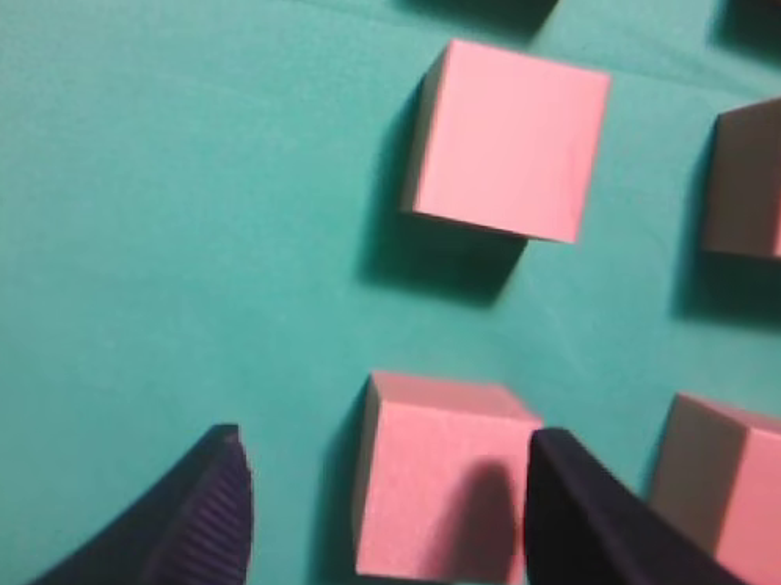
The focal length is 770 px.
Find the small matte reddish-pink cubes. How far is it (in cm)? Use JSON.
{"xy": [508, 140], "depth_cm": 13.5}
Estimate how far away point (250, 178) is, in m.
0.160
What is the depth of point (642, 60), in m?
0.167
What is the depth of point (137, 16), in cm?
15.8
